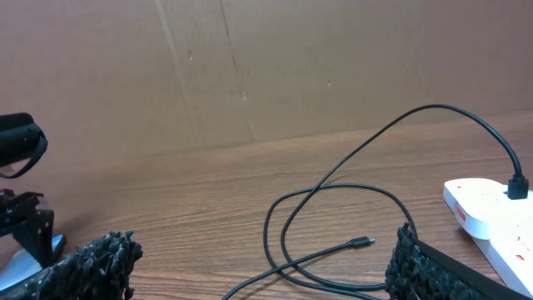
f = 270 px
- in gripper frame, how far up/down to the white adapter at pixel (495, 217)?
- Down: 3.6in.
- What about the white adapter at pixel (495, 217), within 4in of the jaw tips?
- No.
